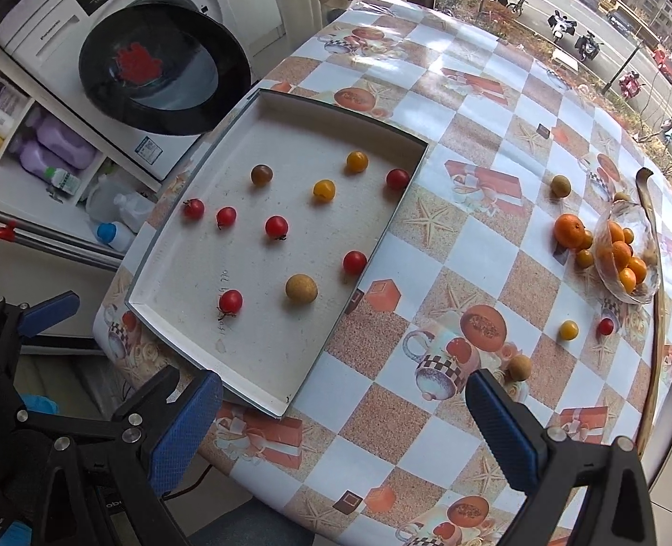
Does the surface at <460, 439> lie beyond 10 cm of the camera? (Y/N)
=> Y.
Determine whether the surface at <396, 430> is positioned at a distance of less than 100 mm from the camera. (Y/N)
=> N.
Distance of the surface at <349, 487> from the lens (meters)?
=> Approximately 0.226 m.
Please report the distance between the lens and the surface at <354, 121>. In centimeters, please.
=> Approximately 28.2 cm.
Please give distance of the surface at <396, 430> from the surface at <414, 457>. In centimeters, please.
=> Approximately 3.5 cm.
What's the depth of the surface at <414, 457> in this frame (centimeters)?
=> Approximately 23.0 cm.
